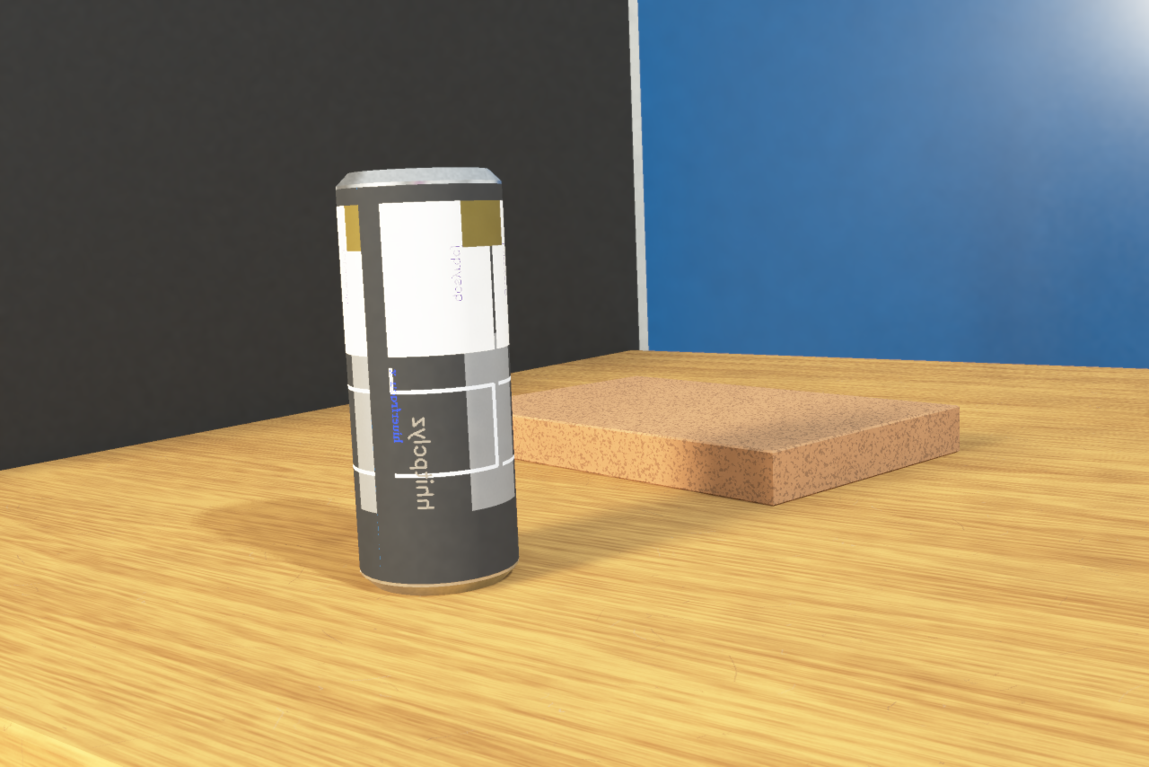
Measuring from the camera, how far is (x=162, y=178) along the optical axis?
0.700m

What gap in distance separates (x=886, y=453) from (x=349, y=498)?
0.238 meters

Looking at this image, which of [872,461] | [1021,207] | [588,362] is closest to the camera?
[872,461]

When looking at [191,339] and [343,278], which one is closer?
[343,278]

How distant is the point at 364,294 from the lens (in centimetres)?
37.5

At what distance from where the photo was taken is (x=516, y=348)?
0.966 meters

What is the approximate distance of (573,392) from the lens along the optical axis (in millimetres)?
675

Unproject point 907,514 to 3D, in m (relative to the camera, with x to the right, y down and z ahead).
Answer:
(0.128, 0.050, 0.466)

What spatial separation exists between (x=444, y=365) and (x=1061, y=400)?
0.481 m

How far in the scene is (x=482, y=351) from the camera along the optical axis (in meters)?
0.380

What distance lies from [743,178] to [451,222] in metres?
1.620

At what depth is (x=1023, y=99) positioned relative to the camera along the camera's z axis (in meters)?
1.665

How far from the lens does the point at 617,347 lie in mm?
1079

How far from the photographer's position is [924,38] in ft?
5.695

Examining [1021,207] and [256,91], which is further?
[1021,207]

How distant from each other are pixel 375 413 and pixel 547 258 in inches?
24.58

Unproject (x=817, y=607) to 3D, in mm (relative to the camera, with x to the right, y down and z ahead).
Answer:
(72, 66, 360)

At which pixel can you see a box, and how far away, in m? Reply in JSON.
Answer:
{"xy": [728, 436], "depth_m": 0.520}
